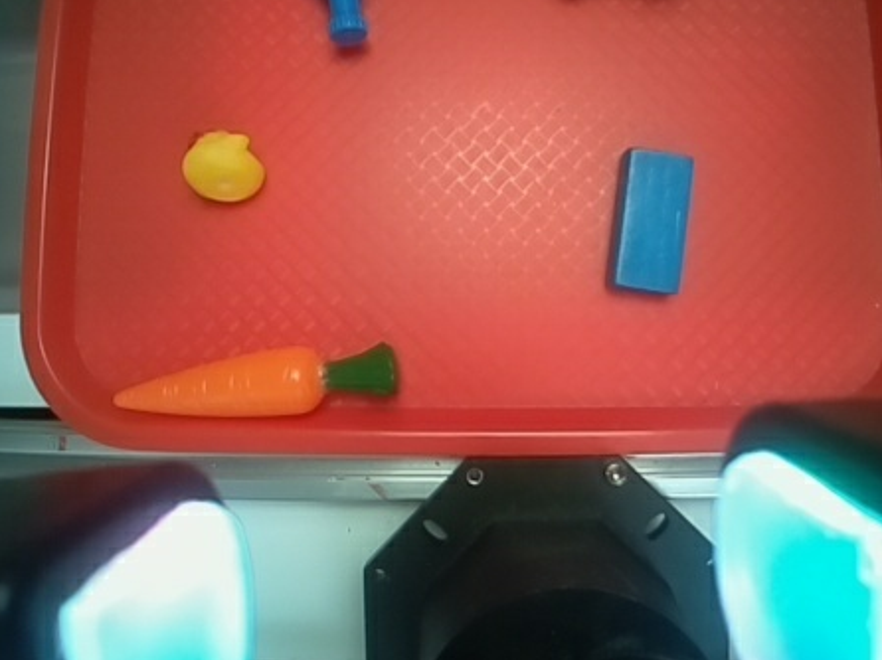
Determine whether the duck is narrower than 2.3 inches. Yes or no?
yes

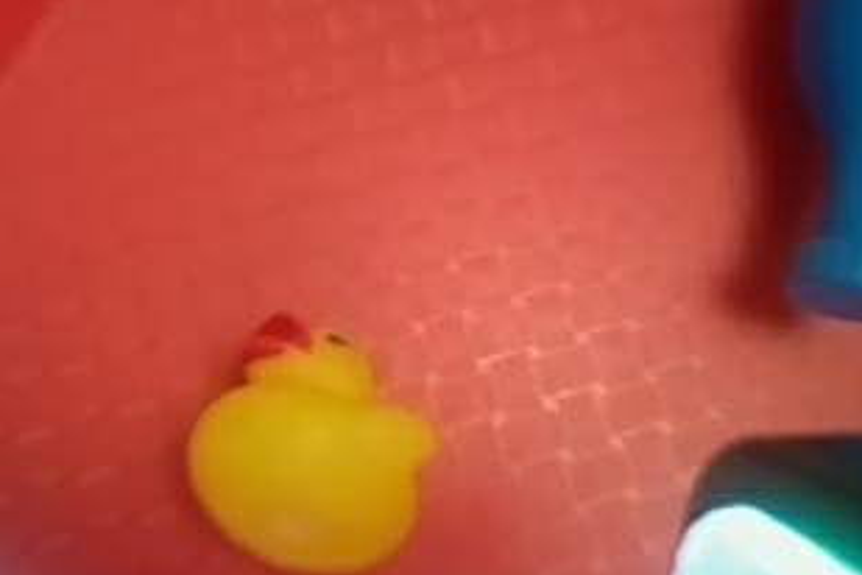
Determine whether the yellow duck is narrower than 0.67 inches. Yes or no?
no

